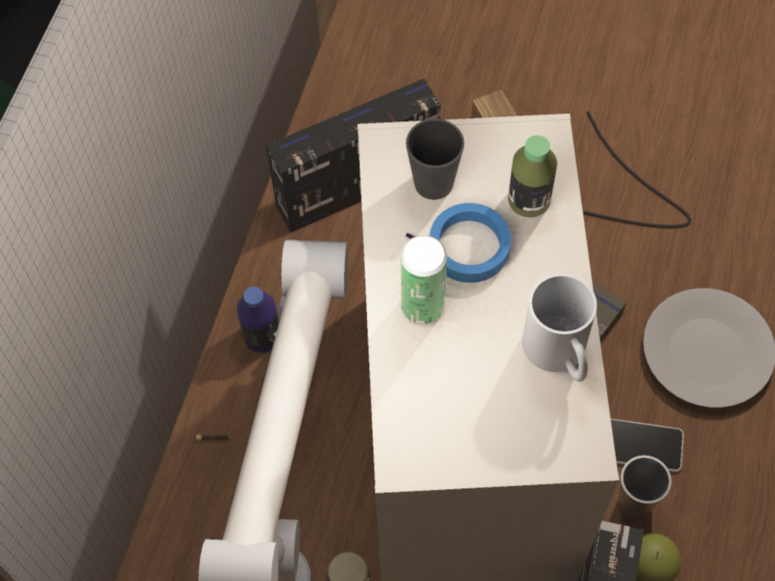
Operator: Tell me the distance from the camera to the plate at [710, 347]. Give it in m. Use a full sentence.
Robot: In this image, the depth of the plate at [710, 347] is roughly 2.18 m.
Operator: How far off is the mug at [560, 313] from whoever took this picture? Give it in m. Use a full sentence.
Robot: The distance from the camera to the mug at [560, 313] is 1.64 m.
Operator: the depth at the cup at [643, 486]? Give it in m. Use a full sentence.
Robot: The z-distance from the camera to the cup at [643, 486] is 2.07 m.
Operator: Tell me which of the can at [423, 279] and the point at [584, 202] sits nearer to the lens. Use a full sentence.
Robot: Looking at the can at [423, 279] and the point at [584, 202], what sits nearer the lens is the can at [423, 279].
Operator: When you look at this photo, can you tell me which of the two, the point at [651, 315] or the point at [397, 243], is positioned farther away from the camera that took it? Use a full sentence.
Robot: Depth comparison of the point at [651, 315] and the point at [397, 243]: the farther is the point at [651, 315].
